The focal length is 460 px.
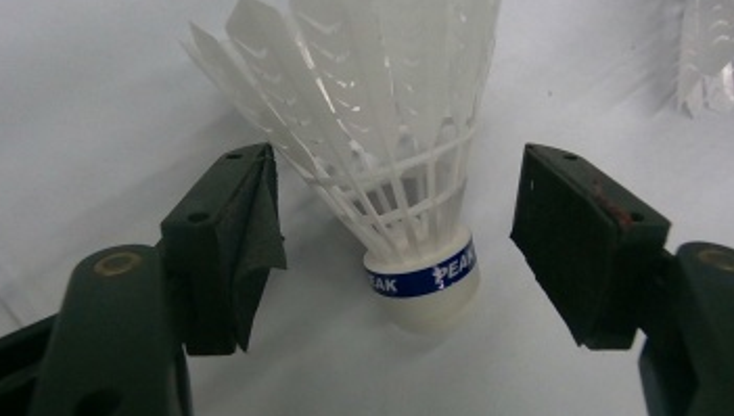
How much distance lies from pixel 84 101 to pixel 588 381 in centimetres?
15.2

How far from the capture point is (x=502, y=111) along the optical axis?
126 mm

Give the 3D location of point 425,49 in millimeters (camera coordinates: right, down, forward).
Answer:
(9, -24, 68)

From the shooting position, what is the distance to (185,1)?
11.2cm

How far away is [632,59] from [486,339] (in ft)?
0.306

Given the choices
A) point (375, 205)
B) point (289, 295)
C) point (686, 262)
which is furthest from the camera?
point (289, 295)

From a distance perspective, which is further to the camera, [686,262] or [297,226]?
[297,226]

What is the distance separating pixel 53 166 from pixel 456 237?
94 mm

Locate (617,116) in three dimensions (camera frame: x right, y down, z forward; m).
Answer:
(0.074, -0.027, 0.132)

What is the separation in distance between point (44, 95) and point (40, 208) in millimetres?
26

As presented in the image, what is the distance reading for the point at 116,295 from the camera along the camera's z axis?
65mm

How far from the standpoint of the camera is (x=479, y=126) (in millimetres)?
125

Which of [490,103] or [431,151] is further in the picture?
[490,103]

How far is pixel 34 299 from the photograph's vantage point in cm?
10.5

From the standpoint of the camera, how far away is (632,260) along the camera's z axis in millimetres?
71

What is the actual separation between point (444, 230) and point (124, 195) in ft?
0.249

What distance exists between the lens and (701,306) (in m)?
0.060

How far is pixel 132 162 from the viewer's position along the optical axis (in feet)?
0.359

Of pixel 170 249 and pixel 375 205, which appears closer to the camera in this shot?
pixel 170 249

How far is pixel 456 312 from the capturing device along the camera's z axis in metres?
0.102

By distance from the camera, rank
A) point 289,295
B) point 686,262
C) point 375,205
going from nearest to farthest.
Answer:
point 686,262
point 375,205
point 289,295

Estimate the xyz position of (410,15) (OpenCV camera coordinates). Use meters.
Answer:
(0.006, -0.028, 0.066)

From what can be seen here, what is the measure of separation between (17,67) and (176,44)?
0.035m
